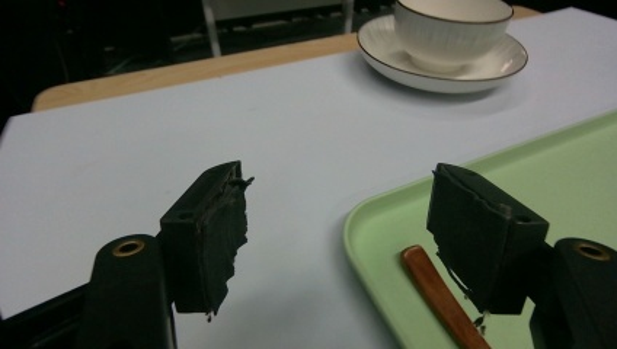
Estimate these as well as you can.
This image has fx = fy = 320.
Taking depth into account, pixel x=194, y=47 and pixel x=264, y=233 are 193 cm apart.
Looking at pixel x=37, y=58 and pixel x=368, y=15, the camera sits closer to pixel x=37, y=58.
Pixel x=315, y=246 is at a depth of 20 cm.
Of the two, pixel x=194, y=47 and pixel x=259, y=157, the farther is pixel x=194, y=47.
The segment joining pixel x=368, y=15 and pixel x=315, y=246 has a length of 238 cm.
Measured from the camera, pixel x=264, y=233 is 21 cm away.
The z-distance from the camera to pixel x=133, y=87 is 38 cm.
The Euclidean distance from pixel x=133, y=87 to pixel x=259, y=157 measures 23 cm.
